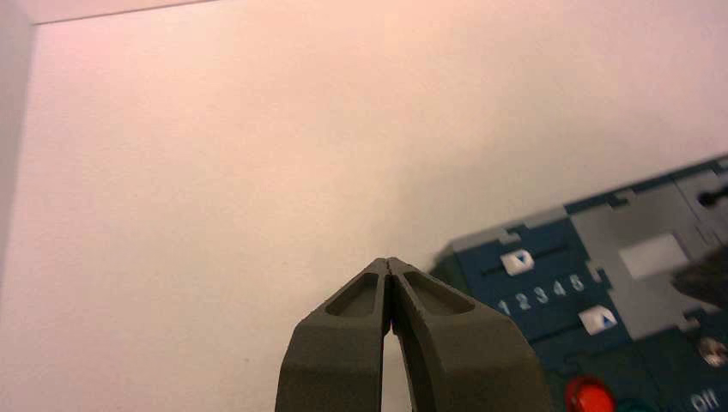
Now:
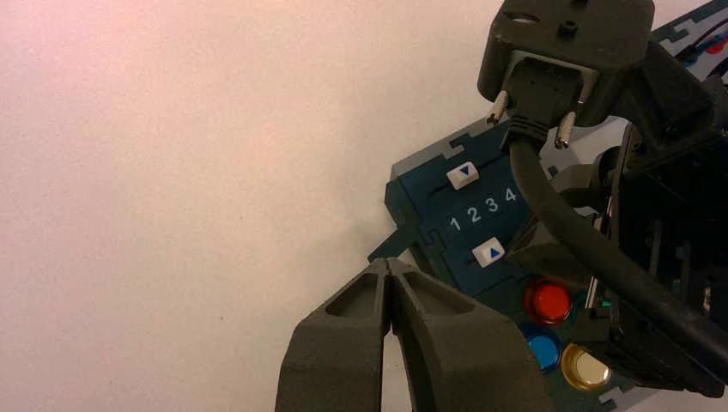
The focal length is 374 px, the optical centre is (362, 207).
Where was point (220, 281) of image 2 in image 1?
[252, 320]
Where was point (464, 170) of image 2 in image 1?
[520, 258]
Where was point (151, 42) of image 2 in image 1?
[235, 87]
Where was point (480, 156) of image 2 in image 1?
[534, 247]
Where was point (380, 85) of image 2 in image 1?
[437, 162]
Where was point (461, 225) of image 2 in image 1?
[509, 309]
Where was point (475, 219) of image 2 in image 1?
[523, 306]
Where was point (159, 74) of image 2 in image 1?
[236, 115]
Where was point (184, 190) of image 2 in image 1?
[236, 224]
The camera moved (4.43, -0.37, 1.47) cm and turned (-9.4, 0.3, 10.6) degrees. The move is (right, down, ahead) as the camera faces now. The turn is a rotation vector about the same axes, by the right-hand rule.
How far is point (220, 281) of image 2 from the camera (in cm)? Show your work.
Match in image 1: (252, 320)
Lens distortion: small
With the camera's turn undone = (252, 320) rotated by (9.4, -0.3, -10.6) degrees = (270, 274)
Disparity in x = 270 - 220 = 50 px
Pixels from centre = 270 - 362 = -92 px
Depth = (focal length × move right - pixels from centre × move ahead) / disparity = (374 × 4.43 - (-92) × 1.47) / 50 = (1656.82 - (-135.24)) / 50 = 1792.06 / 50 = 35.8 cm
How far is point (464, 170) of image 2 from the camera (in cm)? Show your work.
Match in image 1: (520, 258)
Lens distortion: small
With the camera's turn undone = (520, 258) rotated by (9.4, -0.3, -10.6) degrees = (518, 167)
Disparity in x = 518 - 464 = 54 px
Pixels from centre = 518 - 362 = 156 px
Depth = (focal length × move right - pixels from centre × move ahead) / disparity = (374 × 4.43 - 156 × 1.47) / 54 = (1656.82 - 229.32) / 54 = 1427.5 / 54 = 26.4 cm
